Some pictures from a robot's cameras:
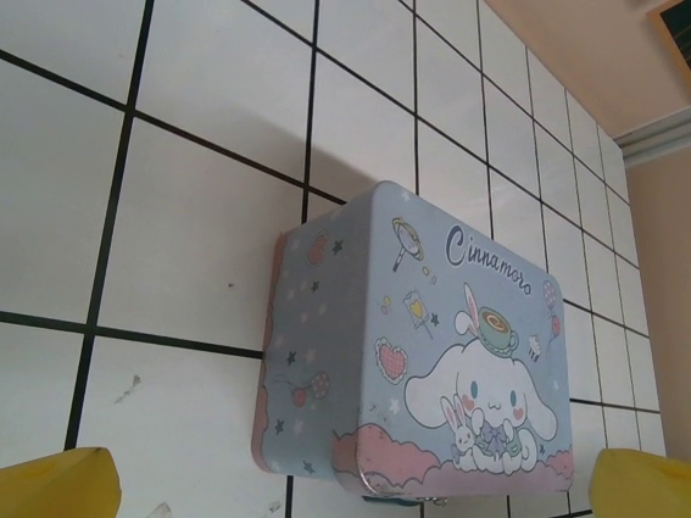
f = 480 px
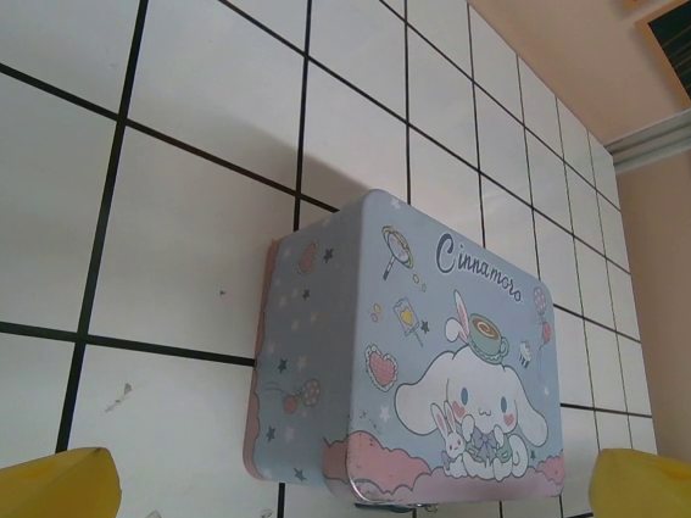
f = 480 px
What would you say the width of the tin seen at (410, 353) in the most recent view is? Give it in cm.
12.7 centimetres
